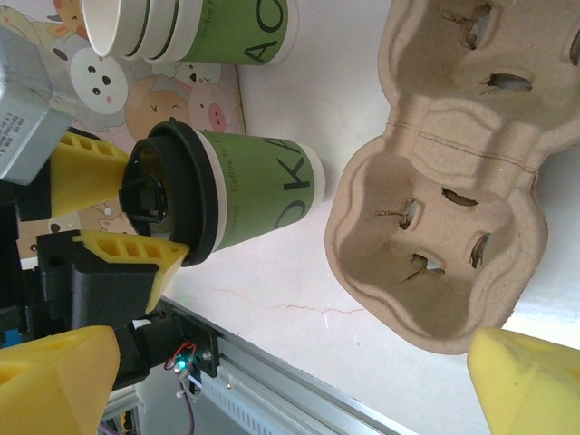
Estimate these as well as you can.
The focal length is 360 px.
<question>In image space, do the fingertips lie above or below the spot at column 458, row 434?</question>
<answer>above</answer>
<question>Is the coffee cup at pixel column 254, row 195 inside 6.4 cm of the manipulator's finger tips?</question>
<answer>no</answer>
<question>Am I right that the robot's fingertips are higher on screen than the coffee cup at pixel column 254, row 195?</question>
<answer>no</answer>
